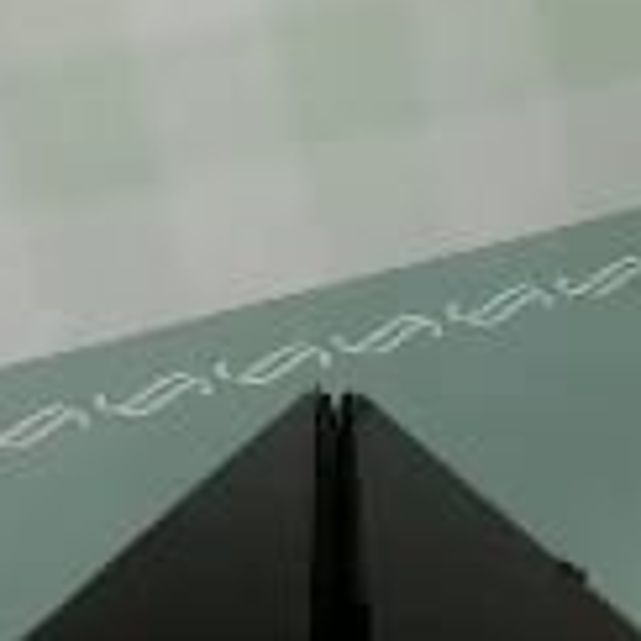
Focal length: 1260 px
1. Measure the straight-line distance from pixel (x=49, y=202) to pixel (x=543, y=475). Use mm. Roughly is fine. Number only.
168
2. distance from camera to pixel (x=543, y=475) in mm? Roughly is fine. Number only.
388
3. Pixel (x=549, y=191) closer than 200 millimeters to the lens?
no
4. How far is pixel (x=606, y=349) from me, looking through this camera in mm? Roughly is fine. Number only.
386
